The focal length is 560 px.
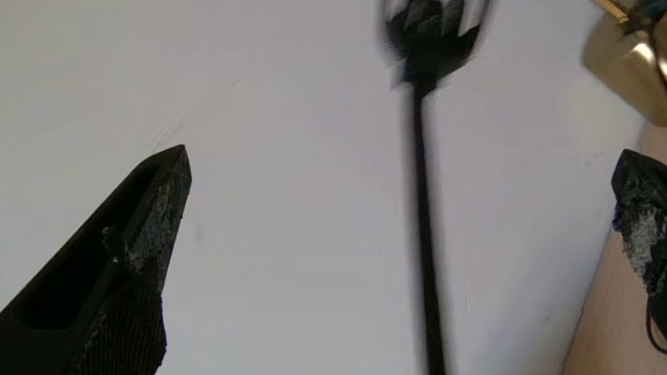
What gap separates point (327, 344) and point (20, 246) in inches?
8.87

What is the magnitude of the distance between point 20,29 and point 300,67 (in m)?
0.215

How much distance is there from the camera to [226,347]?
0.406 meters

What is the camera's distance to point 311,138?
18.58 inches

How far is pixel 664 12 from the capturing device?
491 millimetres

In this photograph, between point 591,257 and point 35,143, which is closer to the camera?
point 35,143

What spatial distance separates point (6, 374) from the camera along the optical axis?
6.8 centimetres

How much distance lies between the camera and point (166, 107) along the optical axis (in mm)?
444

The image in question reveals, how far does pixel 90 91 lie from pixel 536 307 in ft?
1.335

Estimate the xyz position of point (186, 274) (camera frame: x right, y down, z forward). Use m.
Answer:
(-0.105, 0.063, 0.413)

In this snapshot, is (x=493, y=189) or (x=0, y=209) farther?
(x=493, y=189)

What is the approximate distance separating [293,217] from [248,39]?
0.523ft

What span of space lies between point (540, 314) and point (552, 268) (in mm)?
45

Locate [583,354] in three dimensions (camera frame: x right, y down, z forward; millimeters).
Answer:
(216, 144, 472)

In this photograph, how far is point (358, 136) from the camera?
48.6 cm

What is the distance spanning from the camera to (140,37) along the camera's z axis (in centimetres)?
45.5

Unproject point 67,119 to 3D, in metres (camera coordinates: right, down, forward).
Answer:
(-0.194, -0.050, 0.420)

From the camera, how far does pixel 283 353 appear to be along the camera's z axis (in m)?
0.415

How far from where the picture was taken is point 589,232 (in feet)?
1.726

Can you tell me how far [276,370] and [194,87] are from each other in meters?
0.228
